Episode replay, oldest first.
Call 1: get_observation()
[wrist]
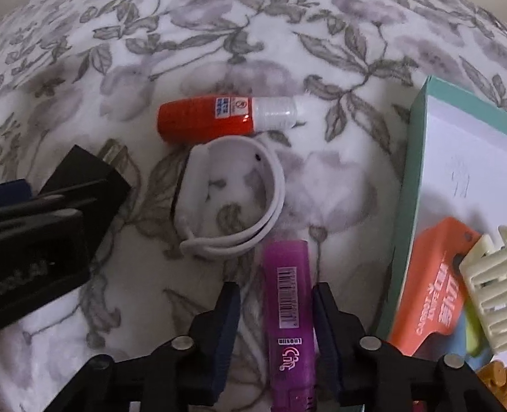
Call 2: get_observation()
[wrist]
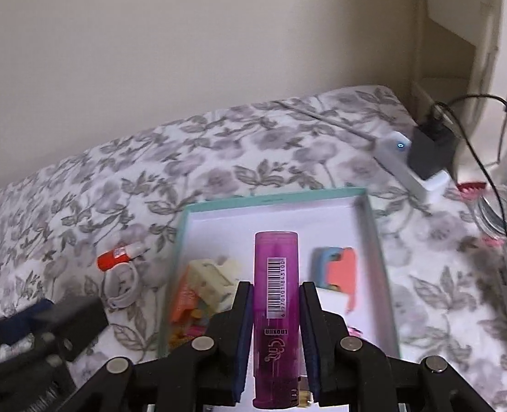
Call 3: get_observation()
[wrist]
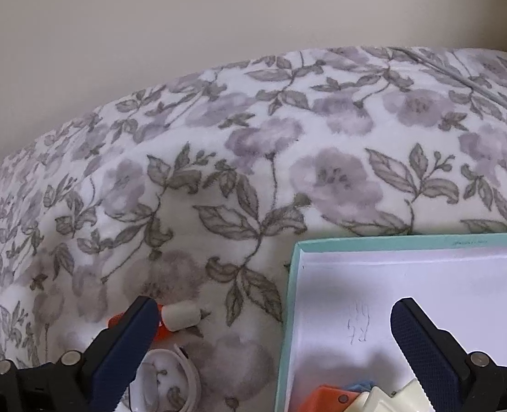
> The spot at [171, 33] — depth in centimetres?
32.3 cm
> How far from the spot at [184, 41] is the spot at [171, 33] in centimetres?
2.2 cm
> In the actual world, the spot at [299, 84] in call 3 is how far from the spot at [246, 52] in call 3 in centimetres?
10.8 cm
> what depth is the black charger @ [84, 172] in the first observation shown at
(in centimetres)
12.5 cm
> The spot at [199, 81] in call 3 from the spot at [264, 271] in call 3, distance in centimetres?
26.9 cm
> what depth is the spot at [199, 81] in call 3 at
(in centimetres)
34.1 cm
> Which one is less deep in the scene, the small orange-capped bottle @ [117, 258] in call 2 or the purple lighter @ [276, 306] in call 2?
the purple lighter
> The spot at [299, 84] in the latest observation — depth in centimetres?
28.4 cm
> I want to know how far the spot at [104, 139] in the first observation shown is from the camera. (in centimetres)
16.4 cm
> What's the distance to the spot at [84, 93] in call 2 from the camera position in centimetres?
51.3 cm
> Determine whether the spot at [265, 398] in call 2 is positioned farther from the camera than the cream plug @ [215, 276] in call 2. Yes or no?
no
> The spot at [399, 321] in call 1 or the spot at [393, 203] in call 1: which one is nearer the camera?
the spot at [399, 321] in call 1
